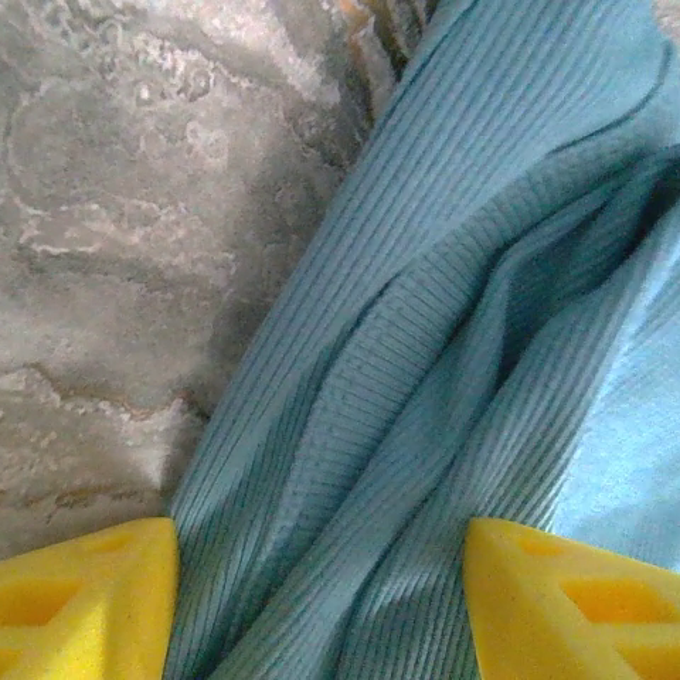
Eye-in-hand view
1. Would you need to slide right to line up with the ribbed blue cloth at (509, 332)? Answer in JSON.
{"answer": true}
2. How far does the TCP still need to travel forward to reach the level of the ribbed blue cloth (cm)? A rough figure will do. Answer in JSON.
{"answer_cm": 2}
